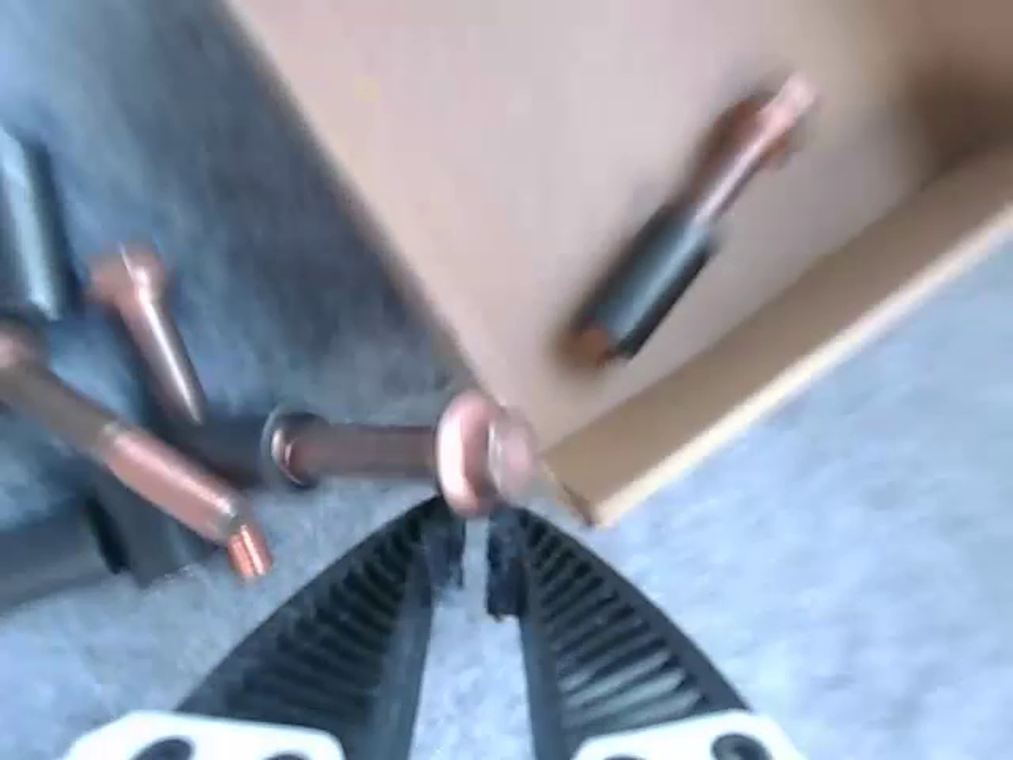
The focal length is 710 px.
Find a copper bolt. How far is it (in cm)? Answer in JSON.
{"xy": [128, 277], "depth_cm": 14.0}
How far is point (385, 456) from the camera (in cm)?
10.7
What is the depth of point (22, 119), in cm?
14.7
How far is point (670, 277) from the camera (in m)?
0.157
